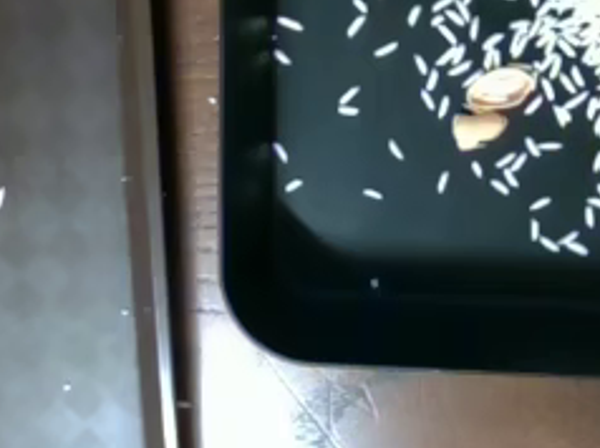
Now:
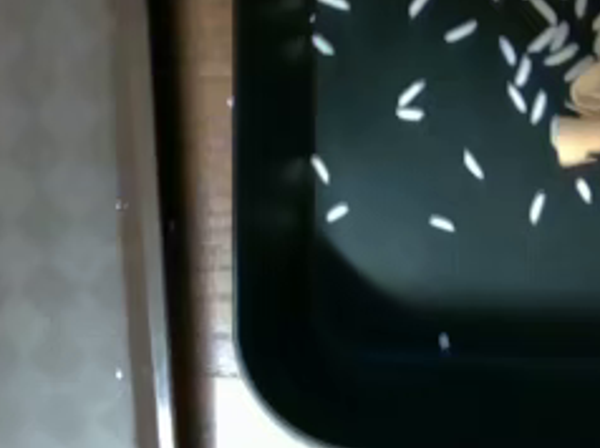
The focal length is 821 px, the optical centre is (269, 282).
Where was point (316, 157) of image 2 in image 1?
[277, 143]
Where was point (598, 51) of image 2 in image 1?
[487, 66]
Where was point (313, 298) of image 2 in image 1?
[276, 251]
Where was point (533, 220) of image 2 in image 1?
[439, 191]
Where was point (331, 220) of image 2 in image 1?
[289, 190]
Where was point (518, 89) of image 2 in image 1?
[428, 93]
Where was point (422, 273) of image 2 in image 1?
[358, 231]
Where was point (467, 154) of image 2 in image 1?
[391, 141]
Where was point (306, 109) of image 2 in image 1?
[270, 106]
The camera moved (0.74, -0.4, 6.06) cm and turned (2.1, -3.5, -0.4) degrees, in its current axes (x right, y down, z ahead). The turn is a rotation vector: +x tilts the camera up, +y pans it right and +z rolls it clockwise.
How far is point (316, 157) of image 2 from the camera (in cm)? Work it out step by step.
Same point in image 1: (277, 143)
Lens distortion: small
With the camera's turn undone = (277, 143) rotated by (-2.1, 3.5, 0.4) degrees = (328, 174)
Shift in y = 174 - 157 = 17 px
Pixels from centre = 174 - 282 = -108 px
Depth = (focal length · move down - pixels from centre · move ahead) / shift = (821 · (-0.4) - (-108) · 6.06) / 17 = (-328.4 - (-654.48)) / 17 = 326.08 / 17 = 19.2 cm
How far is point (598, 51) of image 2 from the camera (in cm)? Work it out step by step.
Same point in image 1: (487, 66)
Lens distortion: small
With the camera's turn undone = (487, 66) rotated by (-2.1, 3.5, 0.4) degrees = (541, 96)
Shift in x = 541 - 598 = -57 px
Pixels from centre = 541 - 269 = 272 px
Depth = (focal length · move right - pixels from centre · move ahead) / shift = (821 · 0.74 - 272 · 6.06) / (-57) = (607.54 - 1648.32) / (-57) = -1040.78 / (-57) = 18.3 cm
